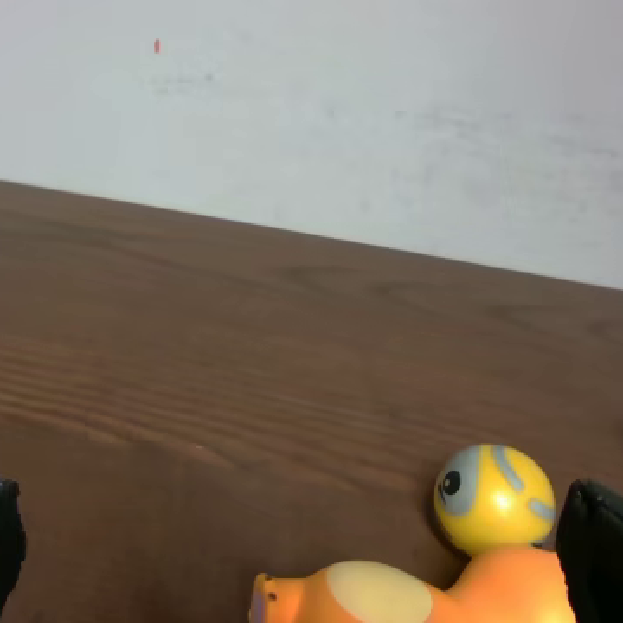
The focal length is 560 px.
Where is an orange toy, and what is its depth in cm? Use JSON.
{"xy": [511, 589], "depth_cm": 21.3}
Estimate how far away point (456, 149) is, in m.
0.554
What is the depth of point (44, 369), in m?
0.377
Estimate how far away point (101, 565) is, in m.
0.263
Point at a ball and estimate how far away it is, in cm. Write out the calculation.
Position in the image: (492, 492)
Endpoints: (435, 506), (552, 487)
Apparent size = √((552 - 435)² + (506 - 487)²) = 119 px
True size ≈ 5.6 cm
Distance = focal length · true size / apparent size = 560 · 5.6 / 119 = 26.4 cm
